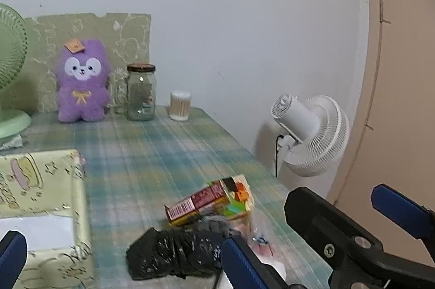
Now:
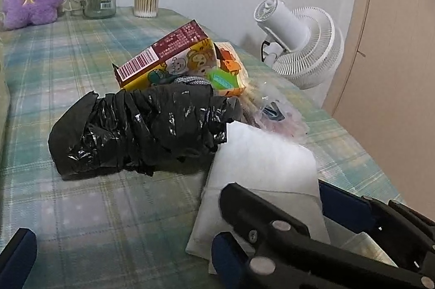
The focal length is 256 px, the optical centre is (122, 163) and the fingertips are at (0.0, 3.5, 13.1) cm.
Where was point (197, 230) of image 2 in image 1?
out of view
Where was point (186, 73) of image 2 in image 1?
[211, 213]
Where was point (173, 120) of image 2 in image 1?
[200, 256]
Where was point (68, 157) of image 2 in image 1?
[140, 270]
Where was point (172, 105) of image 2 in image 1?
[200, 247]
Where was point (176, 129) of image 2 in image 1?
[201, 260]
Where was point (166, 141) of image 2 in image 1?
[195, 265]
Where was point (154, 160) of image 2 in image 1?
[187, 272]
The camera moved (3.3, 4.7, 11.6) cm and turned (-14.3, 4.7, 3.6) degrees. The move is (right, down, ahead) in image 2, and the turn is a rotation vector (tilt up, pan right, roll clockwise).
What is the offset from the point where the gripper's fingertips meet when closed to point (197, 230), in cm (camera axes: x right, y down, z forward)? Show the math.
Same point in image 1: out of view, so can't triangulate
Depth by eye ≈ 11.8 cm
Right of the camera ≈ 3.7 cm
Down from the camera ≈ 3.3 cm
From the fingertips = (right, down, depth) - fingertips = (3.7, 3.3, 11.8) - (0.0, 3.5, 13.1) = (3.7, -0.2, -1.3) cm
Between the fingers? maybe
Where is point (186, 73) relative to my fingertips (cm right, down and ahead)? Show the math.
Same point in image 1: (211, 213)
Lens distortion: too large to triangulate
Depth by eye ≈ 17.7 cm
Right of the camera ≈ 4.8 cm
Down from the camera ≈ -6.7 cm
From the fingertips = (right, down, depth) - fingertips = (4.8, -6.7, 17.7) - (0.0, 3.5, 13.1) = (4.8, -10.2, 4.6) cm
Between the fingers? no
